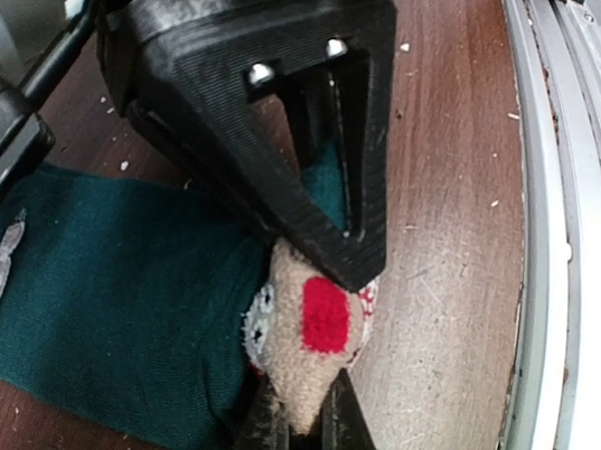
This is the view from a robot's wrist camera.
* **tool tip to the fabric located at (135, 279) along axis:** 2.9 cm
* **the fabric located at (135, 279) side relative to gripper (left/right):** Left
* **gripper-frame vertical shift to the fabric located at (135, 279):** Up: 1.1 cm
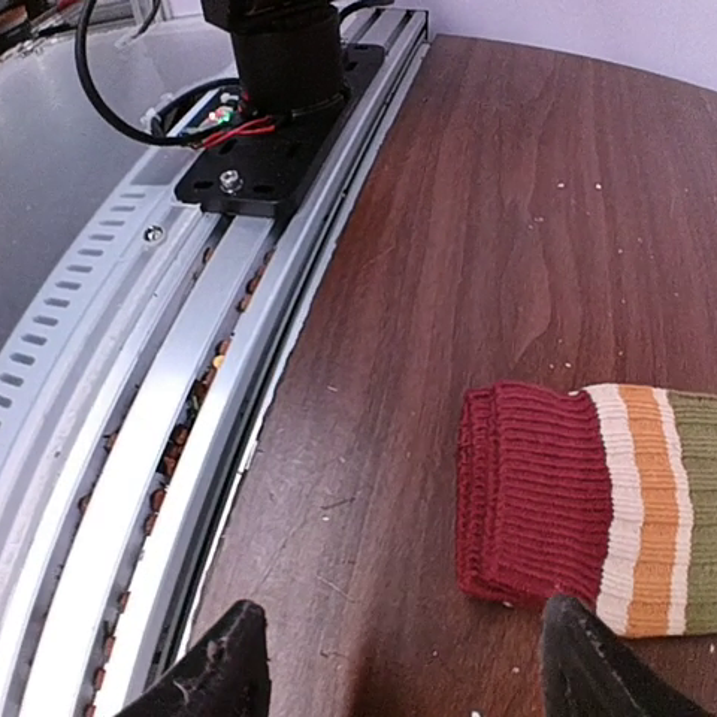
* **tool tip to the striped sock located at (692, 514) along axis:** 5.0 cm
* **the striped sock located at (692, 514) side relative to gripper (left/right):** Right
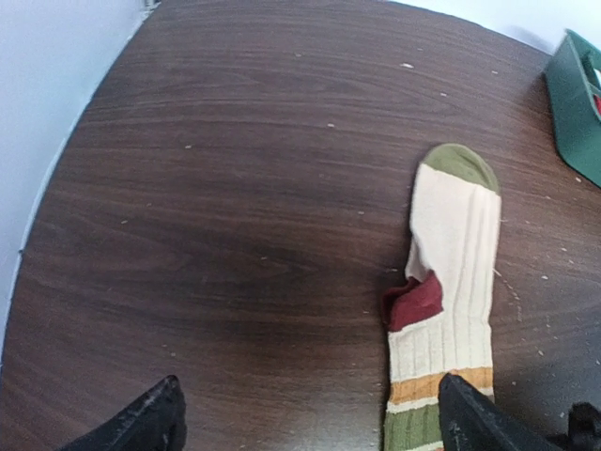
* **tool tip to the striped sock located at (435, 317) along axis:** 10.3 cm
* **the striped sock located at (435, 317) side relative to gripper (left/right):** Right
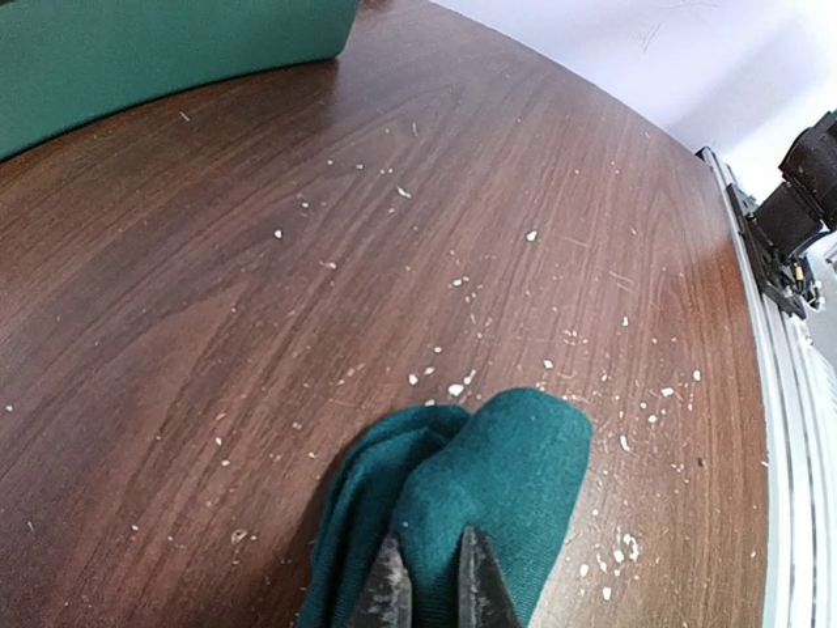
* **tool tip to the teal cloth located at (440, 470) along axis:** 1.3 cm
